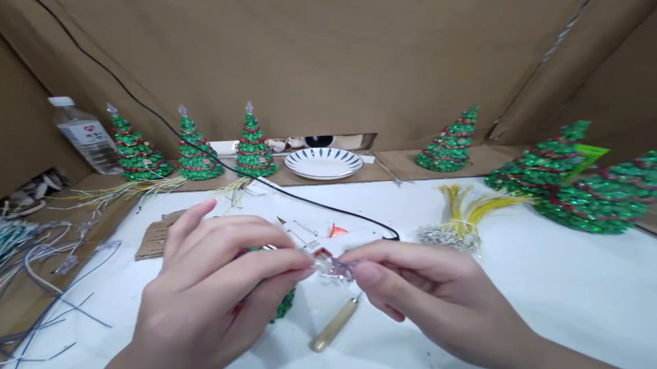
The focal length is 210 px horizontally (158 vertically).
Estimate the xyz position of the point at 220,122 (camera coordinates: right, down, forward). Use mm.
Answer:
(-253, -196, 470)

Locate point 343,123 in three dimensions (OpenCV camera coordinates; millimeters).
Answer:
(31, -201, 559)

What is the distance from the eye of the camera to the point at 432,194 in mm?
458

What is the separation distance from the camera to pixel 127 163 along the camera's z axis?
380 millimetres

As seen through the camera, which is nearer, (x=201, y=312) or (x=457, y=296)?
(x=201, y=312)

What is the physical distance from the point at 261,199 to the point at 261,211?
0.136 feet

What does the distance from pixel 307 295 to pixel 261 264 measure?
0.194 meters

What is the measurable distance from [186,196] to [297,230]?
0.256 m

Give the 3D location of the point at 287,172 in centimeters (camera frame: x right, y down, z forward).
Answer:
(-9.9, -3.8, 49.9)

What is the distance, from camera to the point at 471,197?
421 millimetres

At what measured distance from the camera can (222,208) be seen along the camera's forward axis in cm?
35.9

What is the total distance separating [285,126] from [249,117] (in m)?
0.148

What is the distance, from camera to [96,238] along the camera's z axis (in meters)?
0.263

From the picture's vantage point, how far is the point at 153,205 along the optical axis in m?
0.348

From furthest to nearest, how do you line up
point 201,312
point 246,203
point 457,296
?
1. point 246,203
2. point 457,296
3. point 201,312

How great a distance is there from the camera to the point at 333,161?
530mm

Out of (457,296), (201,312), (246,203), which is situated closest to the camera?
(201,312)

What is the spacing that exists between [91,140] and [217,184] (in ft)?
0.944

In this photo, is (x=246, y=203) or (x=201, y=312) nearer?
(x=201, y=312)

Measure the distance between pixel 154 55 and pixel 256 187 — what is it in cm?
38.1

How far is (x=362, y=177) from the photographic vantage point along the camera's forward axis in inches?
19.58

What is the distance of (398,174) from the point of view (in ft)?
1.733
